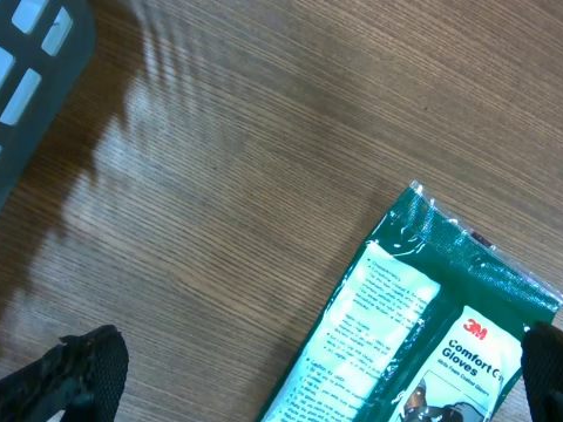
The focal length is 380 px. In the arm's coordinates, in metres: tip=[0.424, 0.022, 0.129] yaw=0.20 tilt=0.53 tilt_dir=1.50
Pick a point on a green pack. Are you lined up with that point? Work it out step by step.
Green pack: pixel (408, 356)
Spot straight below the gripper: (288, 279)
Gap right in the image ≈ 0.073 m
Gap up in the image ≈ -0.046 m
Image right, in the arm's axes = (cos(yaw), sin(yaw)) = (cos(0.20), sin(0.20)) = (0.980, 0.199)
Image up, in the arm's axes = (-sin(yaw), cos(yaw)) = (-0.199, 0.980)
Move = gap right × image right + gap up × image up = 0.073 × (0.980, 0.199) + (-0.046) × (-0.199, 0.980) = (0.081, -0.031) m
Target = tip + move = (0.424, 0.022) + (0.081, -0.031) = (0.505, -0.009) m
Length of the move = √(0.081² + (-0.031)²) = 0.087 m
Lined up (within 0.02 m)? 0.087 ≥ 0.02, so no
